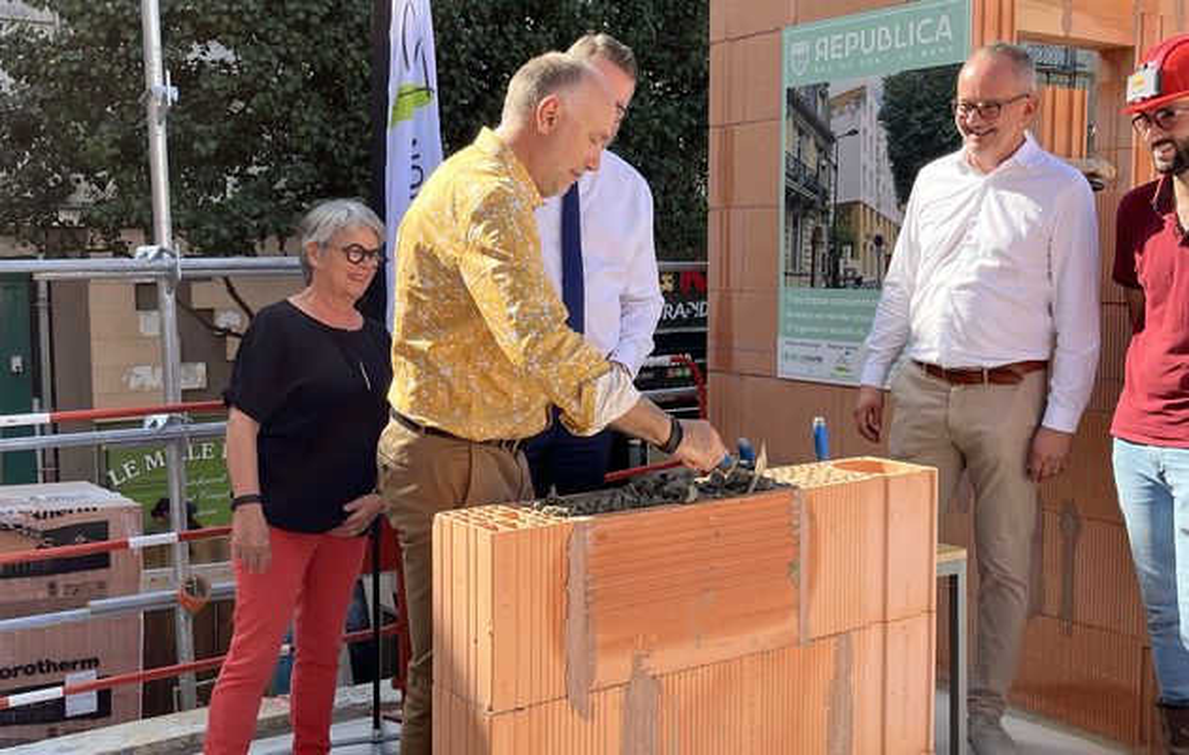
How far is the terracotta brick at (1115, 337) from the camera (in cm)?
372.3
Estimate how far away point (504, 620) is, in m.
2.068
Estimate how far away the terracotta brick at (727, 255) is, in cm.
491.4
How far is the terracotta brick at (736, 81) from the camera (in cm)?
481.2
